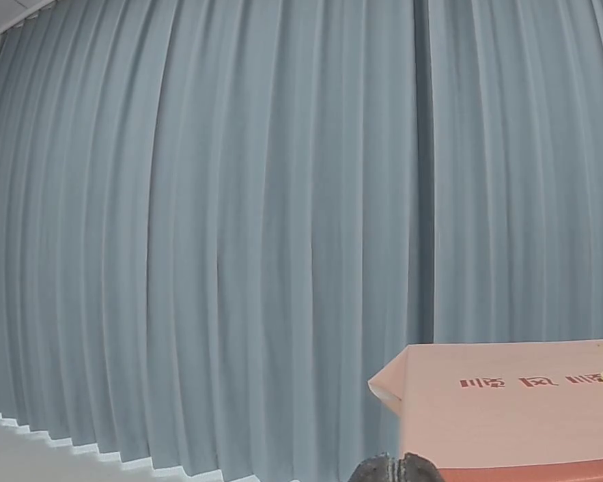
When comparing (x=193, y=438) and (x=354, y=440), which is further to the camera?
(x=193, y=438)

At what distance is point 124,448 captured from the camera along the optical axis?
1525 millimetres

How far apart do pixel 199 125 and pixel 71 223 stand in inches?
33.29

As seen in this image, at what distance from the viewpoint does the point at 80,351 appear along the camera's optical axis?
1659mm

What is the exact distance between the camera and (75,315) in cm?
168.0

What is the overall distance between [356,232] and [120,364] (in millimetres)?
1263

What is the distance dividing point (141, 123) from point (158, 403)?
129.0 cm

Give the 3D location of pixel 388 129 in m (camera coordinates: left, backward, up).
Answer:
(-0.319, -1.302, 0.431)

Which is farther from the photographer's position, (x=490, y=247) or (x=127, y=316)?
(x=127, y=316)

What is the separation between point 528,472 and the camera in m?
0.19

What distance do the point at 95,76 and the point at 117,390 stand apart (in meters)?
1.62

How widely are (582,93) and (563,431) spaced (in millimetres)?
1465

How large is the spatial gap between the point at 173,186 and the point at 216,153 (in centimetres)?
24.5

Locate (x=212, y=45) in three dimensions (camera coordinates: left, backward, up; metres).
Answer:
(0.457, -1.631, 0.936)

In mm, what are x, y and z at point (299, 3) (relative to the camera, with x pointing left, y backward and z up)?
(53, -1514, 1104)

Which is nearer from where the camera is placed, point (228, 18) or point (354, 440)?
point (354, 440)

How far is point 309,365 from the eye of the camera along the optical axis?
1296 mm

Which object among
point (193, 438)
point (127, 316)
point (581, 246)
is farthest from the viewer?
point (127, 316)

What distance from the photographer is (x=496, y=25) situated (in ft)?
4.09

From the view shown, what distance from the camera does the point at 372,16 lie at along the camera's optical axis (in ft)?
4.56

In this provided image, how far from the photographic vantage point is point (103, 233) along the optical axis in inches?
64.96

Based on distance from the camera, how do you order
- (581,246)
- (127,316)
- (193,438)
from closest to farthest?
1. (581,246)
2. (193,438)
3. (127,316)

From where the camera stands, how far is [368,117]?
132.9 centimetres
